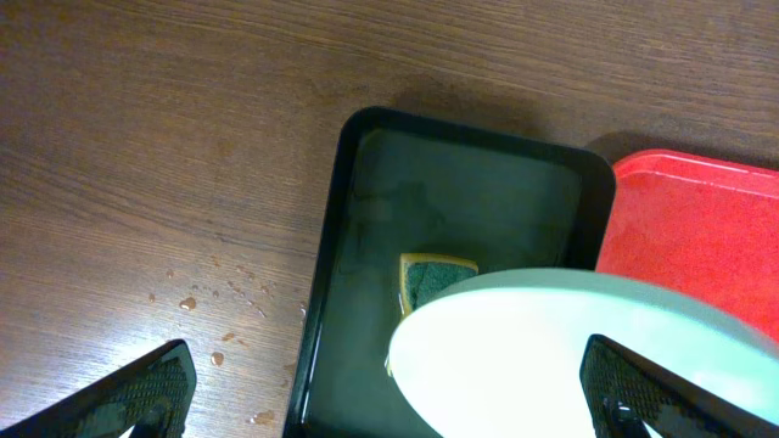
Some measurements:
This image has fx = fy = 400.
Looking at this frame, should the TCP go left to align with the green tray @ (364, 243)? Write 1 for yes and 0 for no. 1
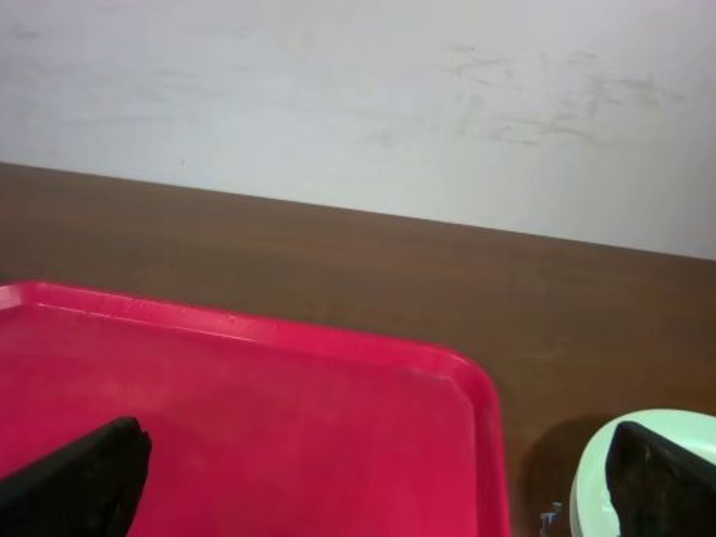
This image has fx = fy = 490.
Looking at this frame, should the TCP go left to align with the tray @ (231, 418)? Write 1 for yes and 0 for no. 1
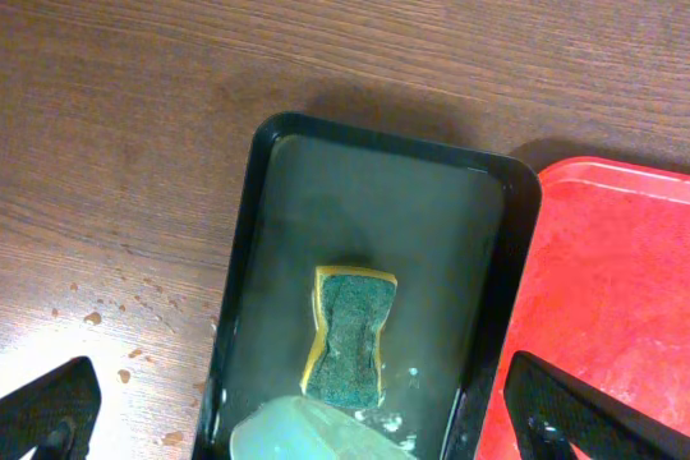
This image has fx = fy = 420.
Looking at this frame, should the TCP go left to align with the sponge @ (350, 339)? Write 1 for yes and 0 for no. 0
